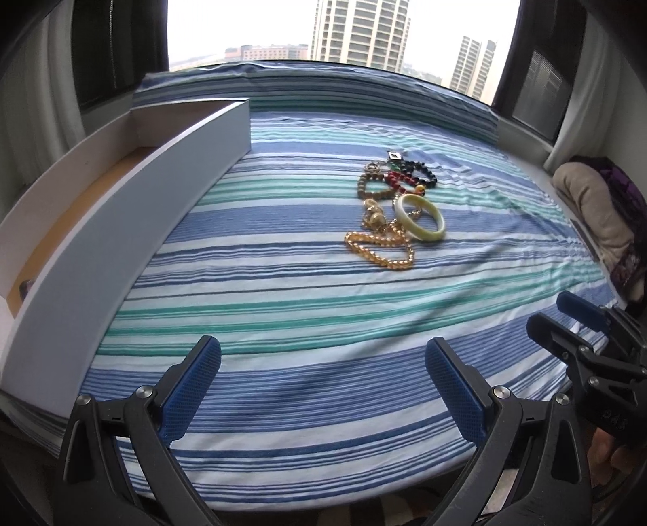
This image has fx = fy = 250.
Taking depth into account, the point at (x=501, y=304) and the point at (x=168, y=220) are 41.5 centimeters apart.
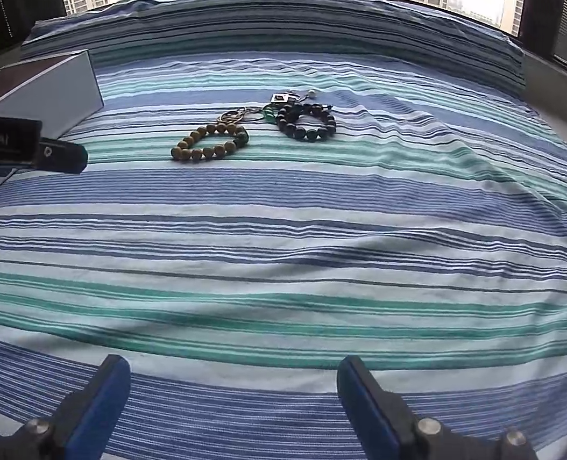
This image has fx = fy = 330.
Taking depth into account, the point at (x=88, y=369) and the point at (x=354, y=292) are 17.9 centimeters apart.
